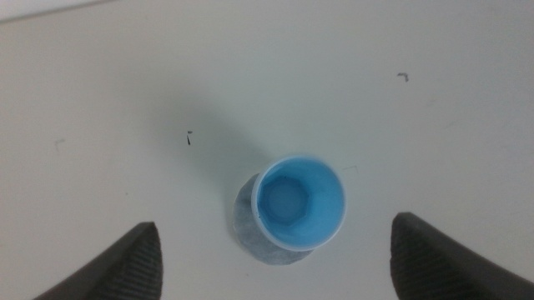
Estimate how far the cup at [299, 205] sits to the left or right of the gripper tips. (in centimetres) right by 2.6
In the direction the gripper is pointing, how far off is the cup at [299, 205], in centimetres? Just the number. 20.7
